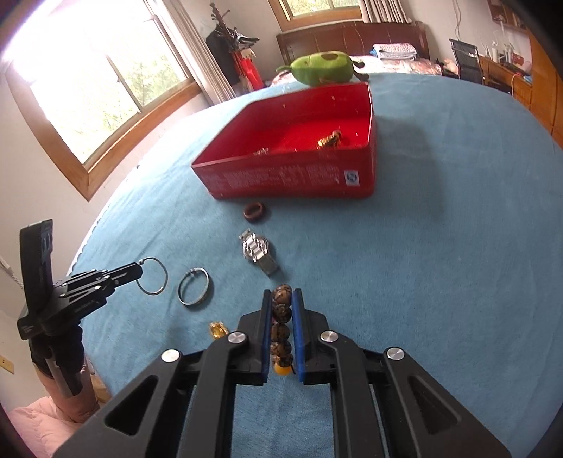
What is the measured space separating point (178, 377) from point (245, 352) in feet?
0.09

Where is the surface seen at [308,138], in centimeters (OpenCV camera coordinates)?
(4.5, -17.2, 33.7)

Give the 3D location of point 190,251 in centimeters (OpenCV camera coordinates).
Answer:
(-12.4, 1.5, 27.6)

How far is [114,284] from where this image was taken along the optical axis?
0.607 ft

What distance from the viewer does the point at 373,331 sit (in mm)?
151

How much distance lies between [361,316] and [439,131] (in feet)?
1.05

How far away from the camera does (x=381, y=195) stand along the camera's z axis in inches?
8.73

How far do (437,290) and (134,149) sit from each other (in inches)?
69.33

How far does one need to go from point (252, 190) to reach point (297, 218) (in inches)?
3.12

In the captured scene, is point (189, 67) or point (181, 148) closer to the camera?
point (181, 148)

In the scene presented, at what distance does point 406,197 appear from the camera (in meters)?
0.21

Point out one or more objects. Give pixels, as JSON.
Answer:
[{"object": "brown bead bracelet", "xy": [282, 312]}, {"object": "window", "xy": [88, 88]}, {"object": "thin silver bangle", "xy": [154, 277]}]

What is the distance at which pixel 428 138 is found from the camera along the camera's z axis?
247mm

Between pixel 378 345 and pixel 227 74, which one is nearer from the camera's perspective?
pixel 378 345

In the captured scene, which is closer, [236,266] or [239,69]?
[236,266]

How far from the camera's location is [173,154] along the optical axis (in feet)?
1.83

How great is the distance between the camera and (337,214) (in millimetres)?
227

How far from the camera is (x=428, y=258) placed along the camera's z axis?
6.48 inches
